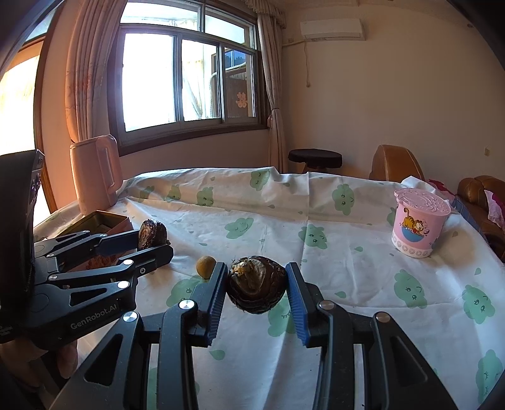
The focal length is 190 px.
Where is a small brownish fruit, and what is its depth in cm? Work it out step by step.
Position in the image: (256, 284)
Opposite edges: (228, 273), (283, 295)
Size in pixels = √((283 - 228)² + (295 - 273)²) = 59 px
True size ≈ 3.4 cm
Distance = focal length × true size / size in pixels = 190 × 3.4 / 59 = 10.9 cm
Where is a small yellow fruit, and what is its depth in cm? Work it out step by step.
Position in the image: (205, 264)
Opposite edges: (200, 276), (209, 255)
Size in pixels = √((209 - 200)² + (276 - 255)²) = 23 px
True size ≈ 2.7 cm
Distance = focal length × true size / size in pixels = 190 × 2.7 / 23 = 22.3 cm
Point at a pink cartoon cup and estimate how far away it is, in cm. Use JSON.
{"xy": [412, 234], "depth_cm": 21.1}
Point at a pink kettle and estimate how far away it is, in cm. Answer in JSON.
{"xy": [95, 162], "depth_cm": 38.3}
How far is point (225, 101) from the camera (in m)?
1.68
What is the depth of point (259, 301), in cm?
10.0
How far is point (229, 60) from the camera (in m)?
1.58
